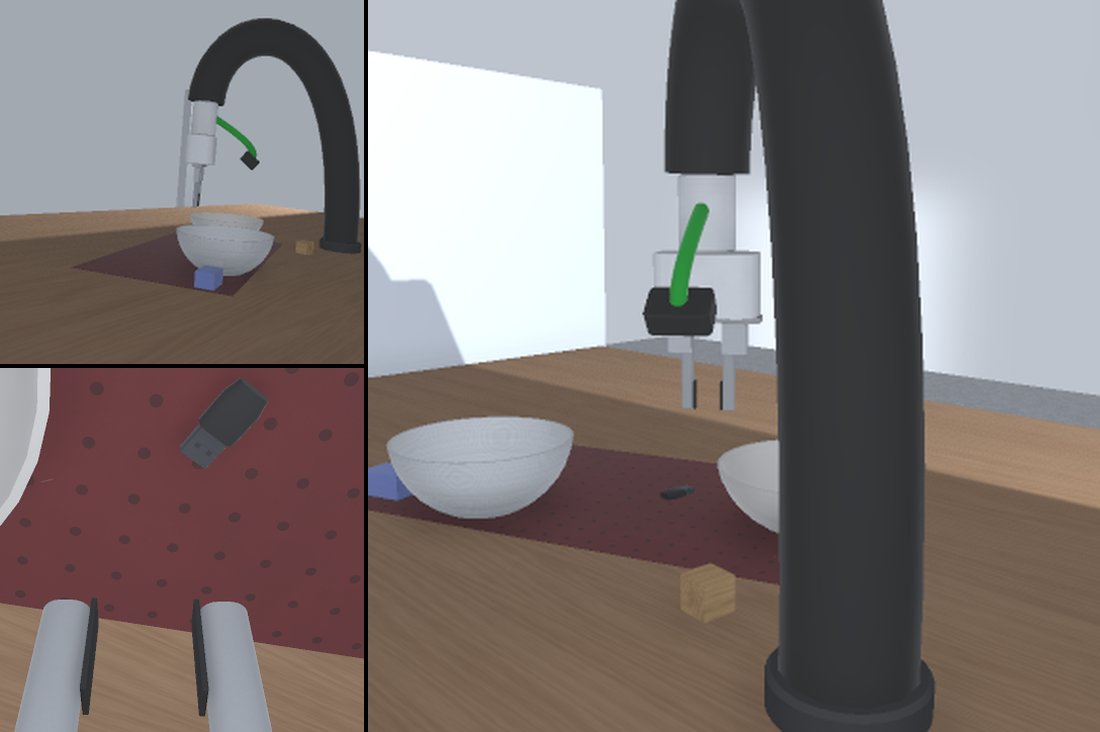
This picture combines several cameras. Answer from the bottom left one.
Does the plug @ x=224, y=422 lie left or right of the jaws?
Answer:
right
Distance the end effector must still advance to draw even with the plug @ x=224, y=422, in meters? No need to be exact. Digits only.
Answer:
0.07
